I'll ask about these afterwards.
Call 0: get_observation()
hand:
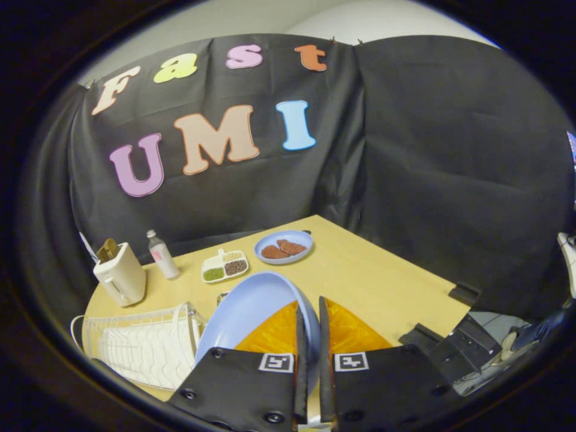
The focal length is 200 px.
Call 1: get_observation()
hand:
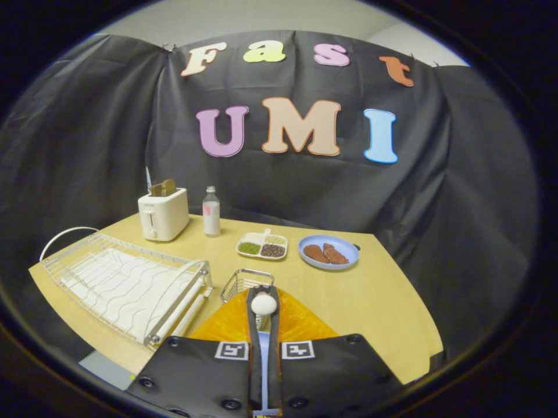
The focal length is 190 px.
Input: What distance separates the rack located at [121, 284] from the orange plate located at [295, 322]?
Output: The vector from the rack located at [121, 284] to the orange plate located at [295, 322] has a length of 48.8 cm.
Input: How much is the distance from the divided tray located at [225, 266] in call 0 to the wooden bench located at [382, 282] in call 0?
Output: Straight-line distance, the divided tray located at [225, 266] in call 0 to the wooden bench located at [382, 282] in call 0: 47.6 cm.
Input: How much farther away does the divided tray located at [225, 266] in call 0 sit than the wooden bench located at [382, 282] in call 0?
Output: Measured from the camera, the divided tray located at [225, 266] in call 0 sits behind the wooden bench located at [382, 282] in call 0 by 15.5 cm.
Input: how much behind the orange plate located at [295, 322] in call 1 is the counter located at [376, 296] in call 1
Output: Compared with the orange plate located at [295, 322] in call 1, the counter located at [376, 296] in call 1 is farther from the lens by 30.3 cm.
